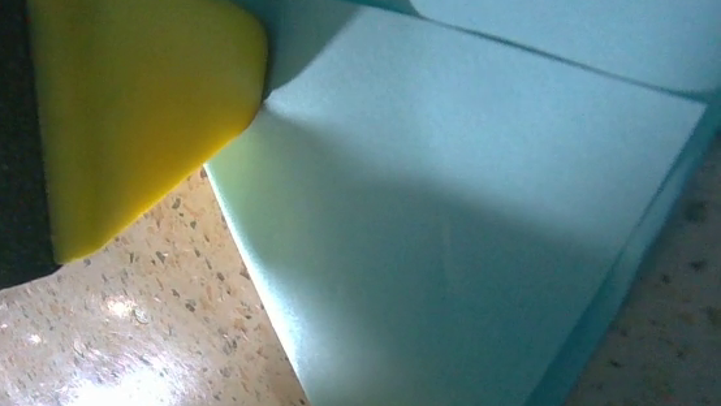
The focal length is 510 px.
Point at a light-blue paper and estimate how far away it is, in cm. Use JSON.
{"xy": [450, 186], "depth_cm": 6.4}
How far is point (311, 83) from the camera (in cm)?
7.1
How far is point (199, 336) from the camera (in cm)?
11.1
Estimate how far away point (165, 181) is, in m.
0.065
